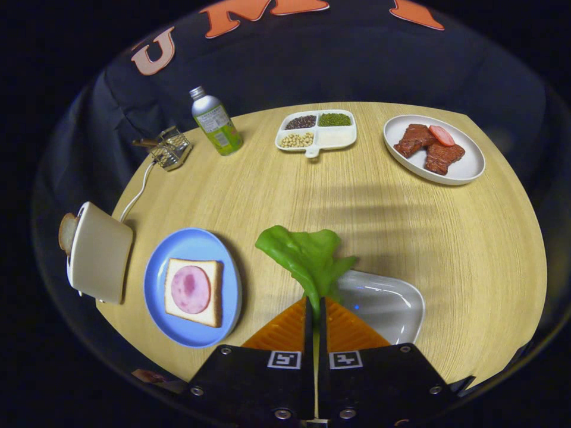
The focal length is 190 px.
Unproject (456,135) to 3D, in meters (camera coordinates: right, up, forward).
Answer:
(0.331, 0.191, 0.246)

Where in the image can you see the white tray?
[392, 303]

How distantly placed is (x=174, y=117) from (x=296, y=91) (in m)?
0.687

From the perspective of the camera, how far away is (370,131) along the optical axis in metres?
0.338

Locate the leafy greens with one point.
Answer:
[306, 254]

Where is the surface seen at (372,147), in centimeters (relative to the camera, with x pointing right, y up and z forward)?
(15.4, 14.4, 31.2)

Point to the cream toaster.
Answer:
(100,252)

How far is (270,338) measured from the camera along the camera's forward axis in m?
0.086

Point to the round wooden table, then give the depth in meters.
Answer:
[407, 214], 0.226 meters

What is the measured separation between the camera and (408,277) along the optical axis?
0.599 ft

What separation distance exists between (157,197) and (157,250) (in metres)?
0.217

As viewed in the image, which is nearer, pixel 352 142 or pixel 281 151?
pixel 352 142

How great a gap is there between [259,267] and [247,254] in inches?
1.22

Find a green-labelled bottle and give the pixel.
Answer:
(216, 122)

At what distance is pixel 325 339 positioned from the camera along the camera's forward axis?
8.2 centimetres

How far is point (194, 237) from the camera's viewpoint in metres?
0.290

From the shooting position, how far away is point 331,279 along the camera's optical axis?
0.515ft

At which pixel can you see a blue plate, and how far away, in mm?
[160, 279], 273 mm

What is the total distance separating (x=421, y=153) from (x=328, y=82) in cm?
38.7

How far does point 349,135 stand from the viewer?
0.332 meters

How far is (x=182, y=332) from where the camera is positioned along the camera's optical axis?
0.706ft

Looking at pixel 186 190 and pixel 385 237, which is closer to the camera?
pixel 385 237

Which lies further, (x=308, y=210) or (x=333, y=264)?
(x=308, y=210)
